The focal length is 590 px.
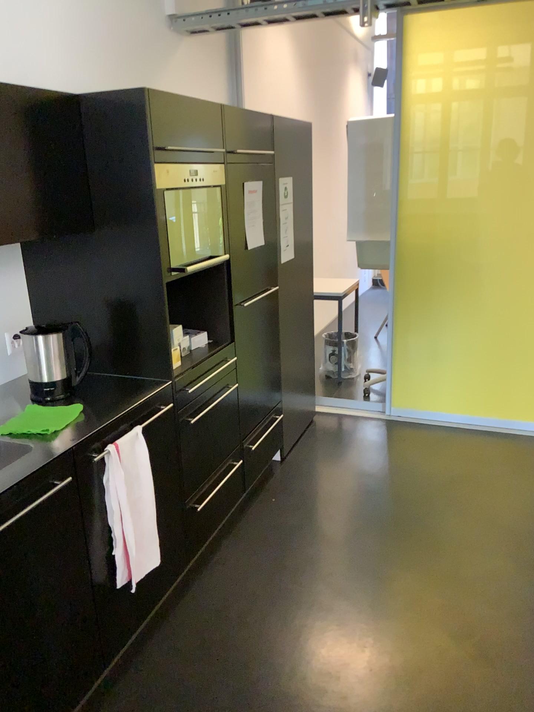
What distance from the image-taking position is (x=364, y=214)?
416 centimetres

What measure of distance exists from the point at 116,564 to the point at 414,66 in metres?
3.05

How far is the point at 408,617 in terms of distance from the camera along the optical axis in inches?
86.2

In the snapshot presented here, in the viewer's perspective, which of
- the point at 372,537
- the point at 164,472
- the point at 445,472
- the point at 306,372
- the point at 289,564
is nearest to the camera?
the point at 164,472

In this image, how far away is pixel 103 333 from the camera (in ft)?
7.19

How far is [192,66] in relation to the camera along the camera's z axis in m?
3.30

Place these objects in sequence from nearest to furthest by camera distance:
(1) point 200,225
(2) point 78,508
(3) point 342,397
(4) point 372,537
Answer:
1. (2) point 78,508
2. (1) point 200,225
3. (4) point 372,537
4. (3) point 342,397

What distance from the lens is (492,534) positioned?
104 inches

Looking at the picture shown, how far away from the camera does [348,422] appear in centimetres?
390

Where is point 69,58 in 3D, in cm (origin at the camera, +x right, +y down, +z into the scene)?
(-79, -117, 238)

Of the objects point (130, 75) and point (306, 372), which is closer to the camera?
point (130, 75)

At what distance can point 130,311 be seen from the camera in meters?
2.12

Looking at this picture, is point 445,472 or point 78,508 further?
point 445,472

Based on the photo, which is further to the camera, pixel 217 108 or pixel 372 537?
pixel 372 537

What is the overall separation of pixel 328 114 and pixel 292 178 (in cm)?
142

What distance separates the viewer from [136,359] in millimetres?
2164

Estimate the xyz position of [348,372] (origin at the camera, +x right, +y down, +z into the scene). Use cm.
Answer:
(62, 19, 447)

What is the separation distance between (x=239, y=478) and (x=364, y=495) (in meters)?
0.67

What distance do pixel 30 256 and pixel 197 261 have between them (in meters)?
0.63

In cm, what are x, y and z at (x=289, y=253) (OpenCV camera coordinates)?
(13, -53, 327)

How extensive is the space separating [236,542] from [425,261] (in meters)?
2.07

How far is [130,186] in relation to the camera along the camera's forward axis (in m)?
1.99

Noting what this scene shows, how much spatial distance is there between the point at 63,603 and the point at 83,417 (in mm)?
545
